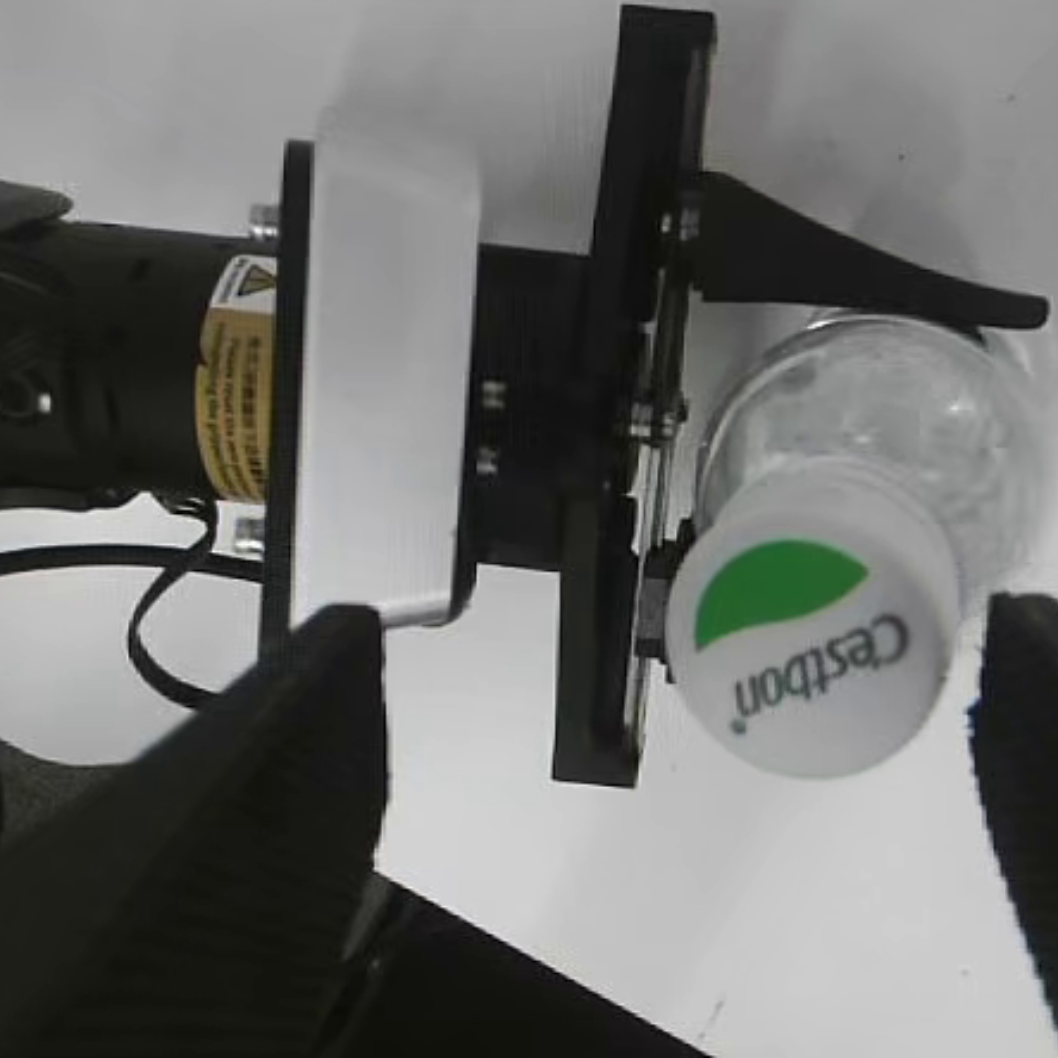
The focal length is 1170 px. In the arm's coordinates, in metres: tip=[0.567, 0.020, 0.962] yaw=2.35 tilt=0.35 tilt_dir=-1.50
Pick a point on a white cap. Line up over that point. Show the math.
White cap: at (816, 604)
Going straight down, the gripper lands at: (686, 685)
Error right in the image ≈ 0.013 m
Error up in the image ≈ 0.010 m
Image right, in the arm's axes = (cos(yaw), sin(yaw)) = (cos(2.35), sin(2.35)) = (-0.703, 0.711)
Image up, in the arm's axes = (-sin(yaw), cos(yaw)) = (-0.711, -0.703)
Move = error right × image right + error up × image up = 0.013 × (-0.703, 0.711) + 0.010 × (-0.711, -0.703) = (-0.016, 0.002) m
Goal = tip + move = (0.567, 0.020) + (-0.016, 0.002) = (0.551, 0.022) m
Distance to move = √((-0.016)² + 0.002²) = 0.016 m
Lined up to begin with (within 0.02 m)? 0.016 < 0.02, so yes
